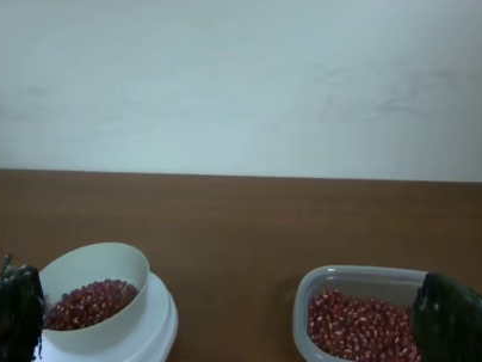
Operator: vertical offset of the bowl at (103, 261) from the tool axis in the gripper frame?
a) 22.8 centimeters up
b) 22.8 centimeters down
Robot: b
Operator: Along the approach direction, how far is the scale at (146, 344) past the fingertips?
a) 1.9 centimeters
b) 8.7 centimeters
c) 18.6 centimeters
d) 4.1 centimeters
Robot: c
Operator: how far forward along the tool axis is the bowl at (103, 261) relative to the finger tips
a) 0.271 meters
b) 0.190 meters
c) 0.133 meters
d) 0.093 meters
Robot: a
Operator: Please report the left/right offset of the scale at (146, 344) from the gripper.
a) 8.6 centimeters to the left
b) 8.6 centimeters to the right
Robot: a
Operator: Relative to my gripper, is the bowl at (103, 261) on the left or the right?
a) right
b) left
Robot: b
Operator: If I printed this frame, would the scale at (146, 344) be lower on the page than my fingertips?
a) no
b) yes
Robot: b
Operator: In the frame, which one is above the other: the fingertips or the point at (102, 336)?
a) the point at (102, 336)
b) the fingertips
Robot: b
